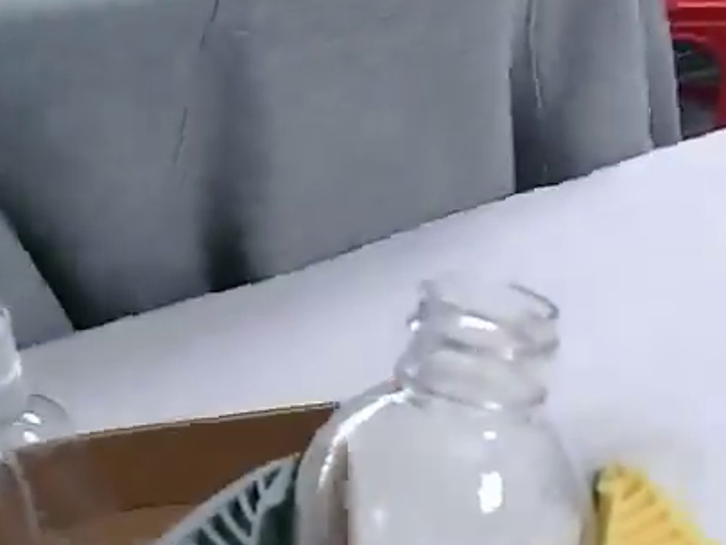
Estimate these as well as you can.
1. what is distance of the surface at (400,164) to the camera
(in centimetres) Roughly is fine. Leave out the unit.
59
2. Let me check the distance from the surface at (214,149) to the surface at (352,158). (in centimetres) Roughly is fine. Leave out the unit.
9
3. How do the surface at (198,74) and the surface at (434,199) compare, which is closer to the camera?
surface at (198,74)
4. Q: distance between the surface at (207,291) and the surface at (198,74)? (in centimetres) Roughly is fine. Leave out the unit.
15
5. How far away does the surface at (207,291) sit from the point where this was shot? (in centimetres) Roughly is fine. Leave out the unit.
59
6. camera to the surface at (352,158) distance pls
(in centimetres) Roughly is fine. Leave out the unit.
57
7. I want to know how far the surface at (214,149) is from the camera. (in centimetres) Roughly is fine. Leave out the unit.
55
